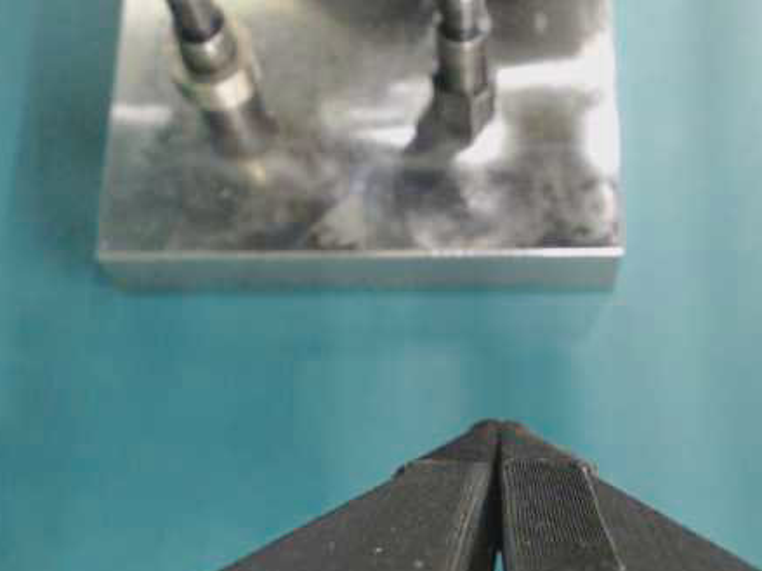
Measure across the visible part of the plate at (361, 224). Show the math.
Real size ≈ 14.7 cm
Edges: (110, 144), (618, 144)
Size in the image = 618 - 110 = 508 px
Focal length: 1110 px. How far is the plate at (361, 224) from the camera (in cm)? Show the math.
Depth = focal length * real size / size in the image = 1110 * 14.7 / 508 = 32.1 cm
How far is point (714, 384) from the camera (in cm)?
31.9
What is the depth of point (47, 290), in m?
0.328
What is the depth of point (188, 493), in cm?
30.8
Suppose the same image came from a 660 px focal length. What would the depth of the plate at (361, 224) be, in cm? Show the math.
Depth = focal length * real size / size in the image = 660 * 14.7 / 508 = 19.1 cm
